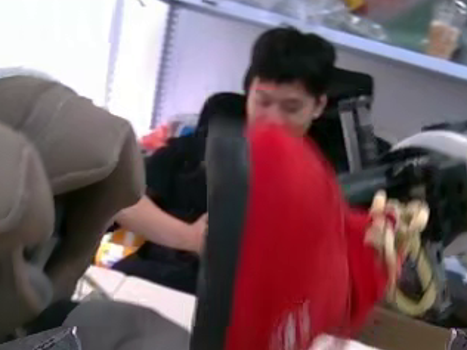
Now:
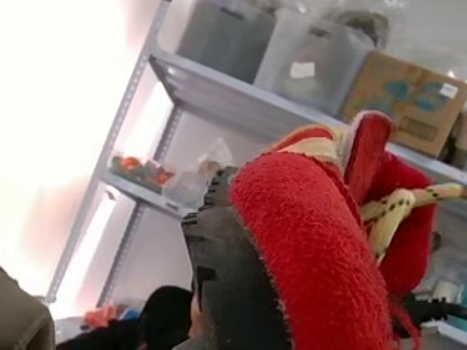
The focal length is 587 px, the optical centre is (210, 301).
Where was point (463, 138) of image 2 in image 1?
out of view
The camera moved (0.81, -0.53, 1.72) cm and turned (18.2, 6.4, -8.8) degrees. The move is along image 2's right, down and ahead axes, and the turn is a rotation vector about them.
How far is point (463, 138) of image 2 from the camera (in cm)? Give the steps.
Match in image 1: out of view, so can't triangulate
Estimated depth ≈ 165.8 cm
